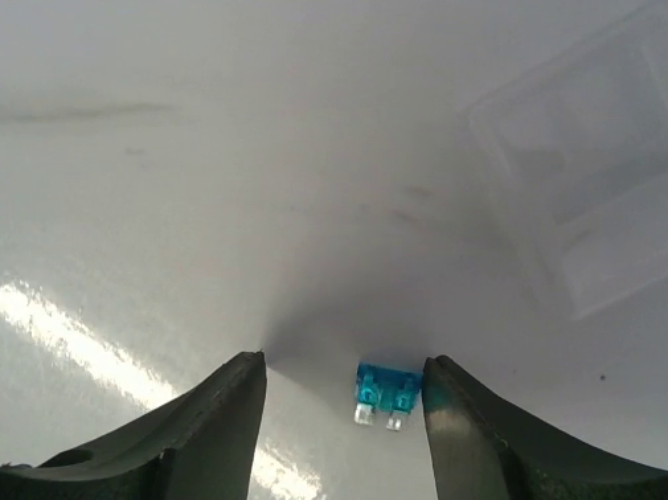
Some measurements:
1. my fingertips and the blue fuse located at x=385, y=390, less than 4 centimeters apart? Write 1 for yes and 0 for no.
1
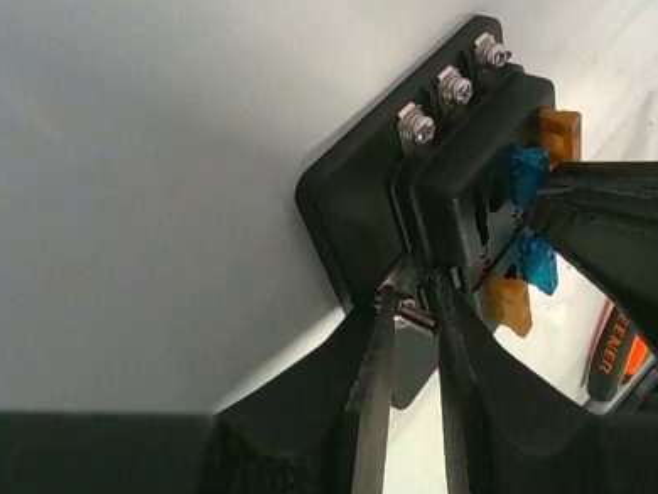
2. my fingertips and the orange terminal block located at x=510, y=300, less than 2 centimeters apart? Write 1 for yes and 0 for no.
0
